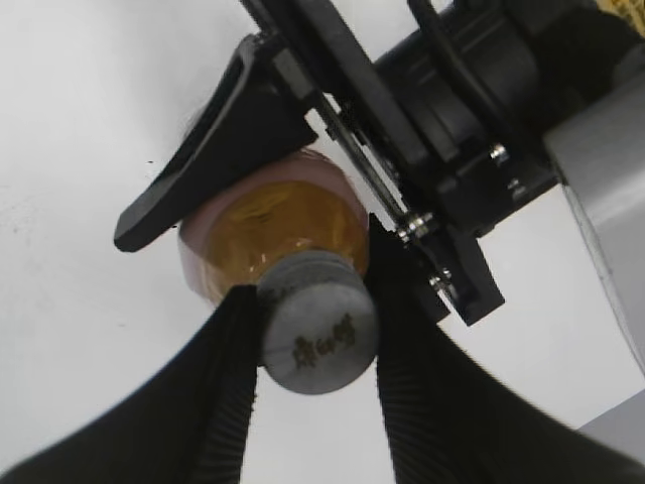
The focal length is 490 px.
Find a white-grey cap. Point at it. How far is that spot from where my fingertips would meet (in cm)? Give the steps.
Where the fingertips would meet: at (320, 327), depth ~ 12.1 cm
White-grey cap: at (320, 332), depth ~ 10.6 cm
Forward = object depth - fingertip depth = 10.6 - 12.1 = -1.5 cm
Right of the fingertips ~ 0.0 cm
Down from the fingertips ~ -0.2 cm
Total distance = sqrt(forward**2 + right**2 + down**2) = sqrt((-1.5)**2 + 0.0**2 + (-0.2)**2) = 1.5 cm
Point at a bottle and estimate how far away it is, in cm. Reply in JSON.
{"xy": [285, 232], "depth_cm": 13.2}
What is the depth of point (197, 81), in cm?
28.9
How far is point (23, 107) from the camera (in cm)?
26.8
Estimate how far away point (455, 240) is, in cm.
15.2
